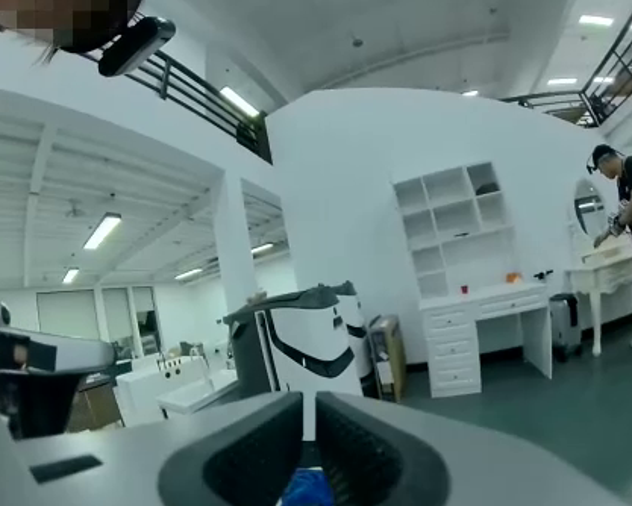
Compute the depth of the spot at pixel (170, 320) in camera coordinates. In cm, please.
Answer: 550.5
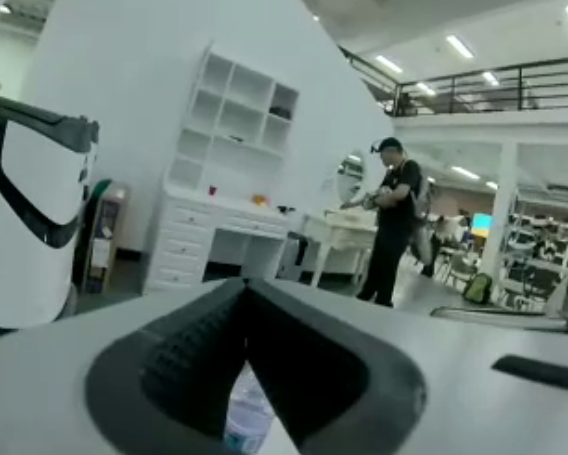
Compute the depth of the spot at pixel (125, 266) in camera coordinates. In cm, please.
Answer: 212.6
